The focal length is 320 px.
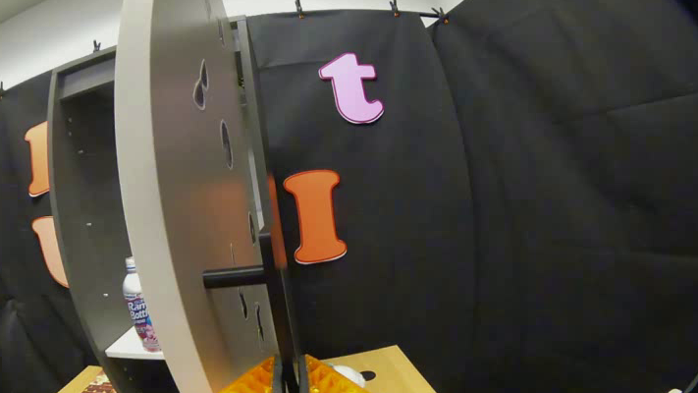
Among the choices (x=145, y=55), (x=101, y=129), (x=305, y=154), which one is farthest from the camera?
(x=305, y=154)

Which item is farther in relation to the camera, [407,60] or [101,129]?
[407,60]

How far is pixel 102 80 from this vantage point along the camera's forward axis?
0.416 feet

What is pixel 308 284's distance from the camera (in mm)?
303

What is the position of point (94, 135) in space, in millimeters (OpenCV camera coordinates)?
(-167, -52, 156)

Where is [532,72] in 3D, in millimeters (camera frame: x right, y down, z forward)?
(180, -132, 239)

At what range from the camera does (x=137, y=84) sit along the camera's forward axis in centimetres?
5.0

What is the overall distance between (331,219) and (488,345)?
0.263 meters

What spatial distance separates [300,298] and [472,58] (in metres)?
0.351

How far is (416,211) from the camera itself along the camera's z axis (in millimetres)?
327

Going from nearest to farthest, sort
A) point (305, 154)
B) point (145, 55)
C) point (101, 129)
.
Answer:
1. point (145, 55)
2. point (101, 129)
3. point (305, 154)

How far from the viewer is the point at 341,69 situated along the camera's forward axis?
0.312 m

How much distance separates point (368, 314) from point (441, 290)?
0.089 m

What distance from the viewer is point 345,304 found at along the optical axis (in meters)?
0.310

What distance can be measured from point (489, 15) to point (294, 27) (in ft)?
0.714

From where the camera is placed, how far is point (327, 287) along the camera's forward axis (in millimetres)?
306

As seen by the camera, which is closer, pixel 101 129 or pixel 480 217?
pixel 101 129

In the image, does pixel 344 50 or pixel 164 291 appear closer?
pixel 164 291

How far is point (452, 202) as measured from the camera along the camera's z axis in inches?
13.20

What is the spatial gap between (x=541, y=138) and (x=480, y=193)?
0.349ft

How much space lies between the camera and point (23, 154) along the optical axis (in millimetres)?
229

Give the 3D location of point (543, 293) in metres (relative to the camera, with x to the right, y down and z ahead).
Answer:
(0.199, 0.101, 0.256)

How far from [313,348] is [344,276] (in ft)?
0.323
